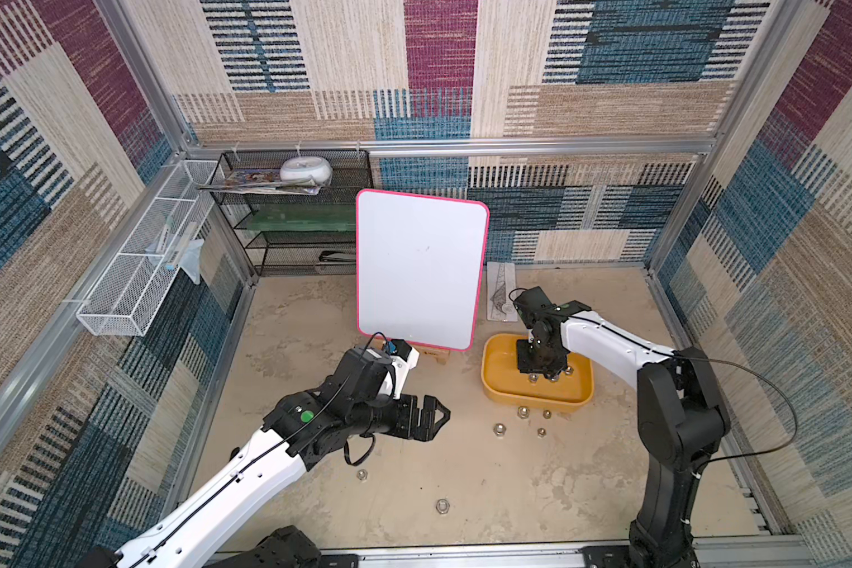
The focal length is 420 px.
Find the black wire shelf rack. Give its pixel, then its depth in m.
(294, 210), 1.084 m
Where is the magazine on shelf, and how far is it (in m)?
(256, 181), 0.933 m
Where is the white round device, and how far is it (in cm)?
(313, 169), 90.3 cm
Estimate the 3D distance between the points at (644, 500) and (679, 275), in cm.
72.7
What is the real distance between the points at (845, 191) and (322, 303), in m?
1.092
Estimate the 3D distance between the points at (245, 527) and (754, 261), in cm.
102.2
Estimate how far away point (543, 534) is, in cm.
79.6
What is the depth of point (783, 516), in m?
0.828
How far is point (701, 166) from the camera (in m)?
0.997
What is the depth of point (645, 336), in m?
1.078
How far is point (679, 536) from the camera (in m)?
0.642
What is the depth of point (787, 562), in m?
0.775
